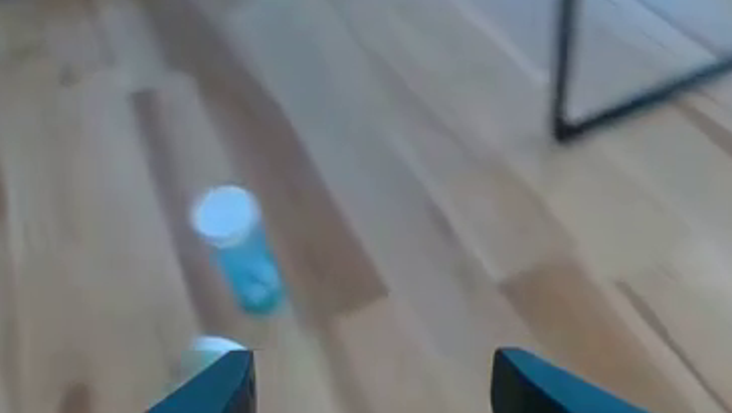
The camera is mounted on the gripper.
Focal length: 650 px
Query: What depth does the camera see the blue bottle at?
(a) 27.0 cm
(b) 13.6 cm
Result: a
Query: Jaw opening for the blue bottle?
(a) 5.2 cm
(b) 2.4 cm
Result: b
